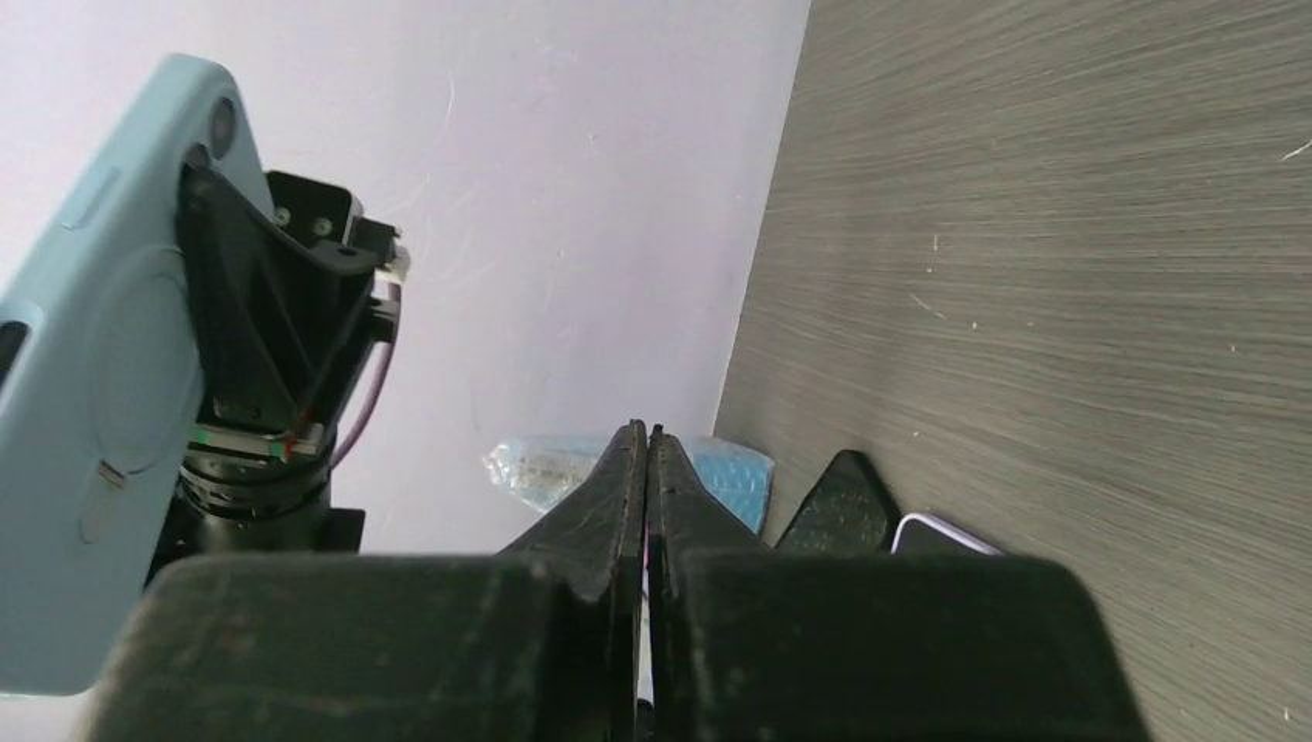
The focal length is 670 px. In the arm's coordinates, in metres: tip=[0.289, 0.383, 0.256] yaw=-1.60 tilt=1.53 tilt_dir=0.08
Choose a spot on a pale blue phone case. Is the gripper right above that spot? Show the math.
Pale blue phone case: at (102, 379)
Going straight down, the gripper lands at: (1299, 570)
Offset right in the picture ≈ -0.031 m
Offset up in the picture ≈ 0.008 m
Picture right, in the arm's axes = (cos(yaw), sin(yaw)) = (cos(-1.60), sin(-1.60)) = (-0.029, -1.000)
Picture up, in the arm's axes = (-sin(yaw), cos(yaw)) = (1.000, -0.029)
Move = offset right × picture right + offset up × picture up = -0.031 × (-0.029, -1.000) + 0.008 × (1.000, -0.029) = (0.009, 0.031) m
Goal = tip + move = (0.289, 0.383) + (0.009, 0.031) = (0.298, 0.414) m
Distance to move = √(0.009² + 0.031²) = 0.032 m
Lined up (within 0.02 m)? 0.032 ≥ 0.02, so no
